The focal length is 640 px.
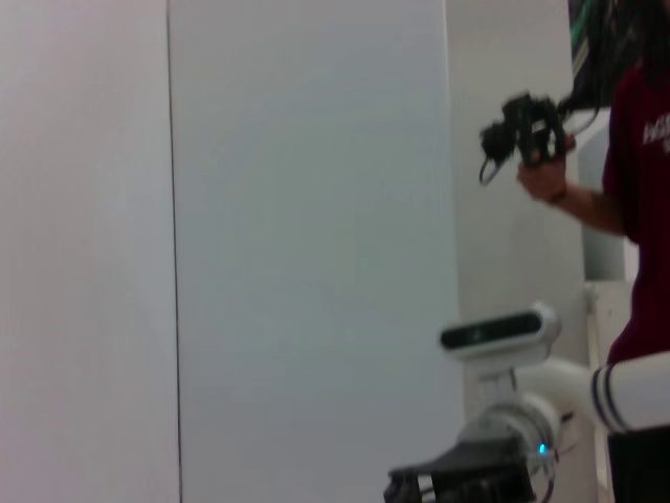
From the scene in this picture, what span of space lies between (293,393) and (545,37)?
1.345 meters

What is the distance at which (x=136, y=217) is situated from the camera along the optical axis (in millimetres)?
831

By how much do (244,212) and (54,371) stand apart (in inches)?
13.83

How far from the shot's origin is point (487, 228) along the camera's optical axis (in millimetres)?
1739

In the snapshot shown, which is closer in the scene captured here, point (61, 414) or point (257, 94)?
point (61, 414)

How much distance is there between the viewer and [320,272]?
2.886ft

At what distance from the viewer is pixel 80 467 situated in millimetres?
670

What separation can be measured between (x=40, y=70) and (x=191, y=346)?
0.407m

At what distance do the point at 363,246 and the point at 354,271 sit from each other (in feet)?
0.121

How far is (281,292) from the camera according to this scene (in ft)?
2.906

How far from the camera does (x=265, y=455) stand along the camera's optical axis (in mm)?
860

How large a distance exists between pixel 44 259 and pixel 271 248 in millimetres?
321

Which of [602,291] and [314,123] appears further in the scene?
[602,291]

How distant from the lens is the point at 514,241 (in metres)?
1.727

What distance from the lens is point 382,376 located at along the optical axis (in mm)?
846

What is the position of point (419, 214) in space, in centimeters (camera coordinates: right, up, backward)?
(12.4, 5.4, -86.6)

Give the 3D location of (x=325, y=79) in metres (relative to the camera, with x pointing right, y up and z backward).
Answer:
(-0.004, 0.249, -0.910)

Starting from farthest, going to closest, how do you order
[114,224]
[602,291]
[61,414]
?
1. [602,291]
2. [114,224]
3. [61,414]

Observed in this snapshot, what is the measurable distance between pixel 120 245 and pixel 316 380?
30.9 cm

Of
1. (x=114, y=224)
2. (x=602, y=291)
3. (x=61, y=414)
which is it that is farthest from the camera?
(x=602, y=291)

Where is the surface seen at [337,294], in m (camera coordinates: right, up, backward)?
(0.013, -0.056, -0.872)

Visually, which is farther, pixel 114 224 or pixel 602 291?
pixel 602 291

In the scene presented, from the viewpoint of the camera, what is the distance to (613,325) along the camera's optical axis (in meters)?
1.662
